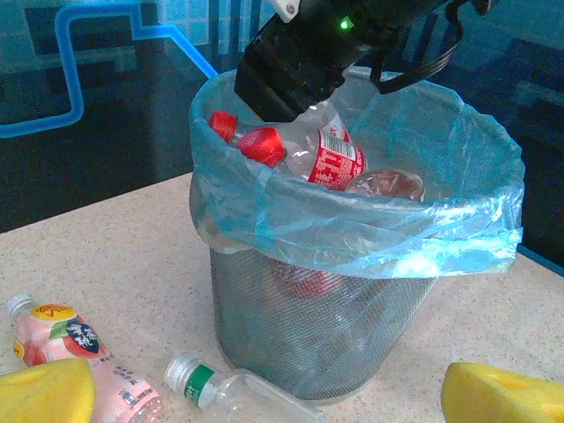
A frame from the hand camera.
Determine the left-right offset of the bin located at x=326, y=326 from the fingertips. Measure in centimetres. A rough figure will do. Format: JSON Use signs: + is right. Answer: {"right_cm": 5}
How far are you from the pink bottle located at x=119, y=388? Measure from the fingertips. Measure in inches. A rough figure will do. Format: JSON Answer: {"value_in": 12}
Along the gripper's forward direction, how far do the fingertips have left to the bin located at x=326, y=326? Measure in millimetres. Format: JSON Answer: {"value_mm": 188}
